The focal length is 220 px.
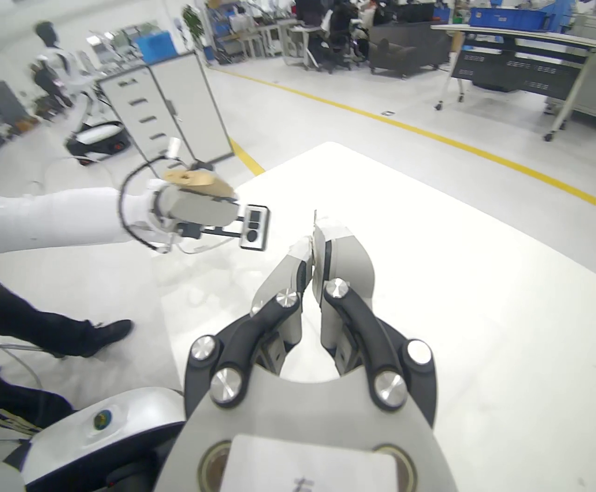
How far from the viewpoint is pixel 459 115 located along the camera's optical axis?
213.0 centimetres

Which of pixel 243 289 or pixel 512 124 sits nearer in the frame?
pixel 243 289

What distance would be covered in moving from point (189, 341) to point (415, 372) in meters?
0.387

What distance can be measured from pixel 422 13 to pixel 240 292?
4.085m

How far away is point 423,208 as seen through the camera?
17.75 inches

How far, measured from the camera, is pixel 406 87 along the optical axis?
2.855m

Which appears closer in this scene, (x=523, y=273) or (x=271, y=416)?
(x=271, y=416)

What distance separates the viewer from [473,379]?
252mm

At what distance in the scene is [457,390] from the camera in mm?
249

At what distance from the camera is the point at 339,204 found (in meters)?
0.507

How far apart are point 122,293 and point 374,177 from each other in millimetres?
1539

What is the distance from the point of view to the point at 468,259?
356 millimetres

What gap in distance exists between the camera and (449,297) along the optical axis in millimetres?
322

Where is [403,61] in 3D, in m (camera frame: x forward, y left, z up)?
(2.896, -1.372, 2.305)

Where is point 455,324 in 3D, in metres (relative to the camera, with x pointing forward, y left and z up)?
(0.297, -0.211, -0.123)

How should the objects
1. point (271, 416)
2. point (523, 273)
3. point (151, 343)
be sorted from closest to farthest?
1. point (271, 416)
2. point (523, 273)
3. point (151, 343)

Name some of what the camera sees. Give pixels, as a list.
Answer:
- key (315, 216)
- padlock (198, 181)

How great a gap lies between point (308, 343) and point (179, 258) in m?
0.343
